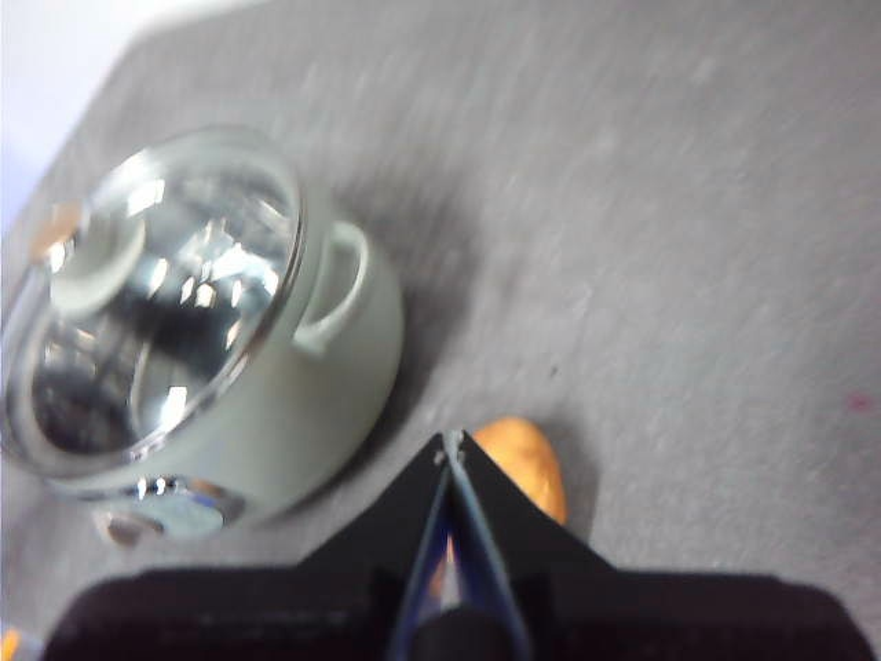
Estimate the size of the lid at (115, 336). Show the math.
True size: about 23.6 cm
Opposite edges: (29, 466), (250, 133)
Apparent size = sqrt((250 - 29)^2 + (466 - 133)^2) = 400 px
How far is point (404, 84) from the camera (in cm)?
59.1
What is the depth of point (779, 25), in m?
0.435
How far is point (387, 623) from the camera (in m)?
0.065
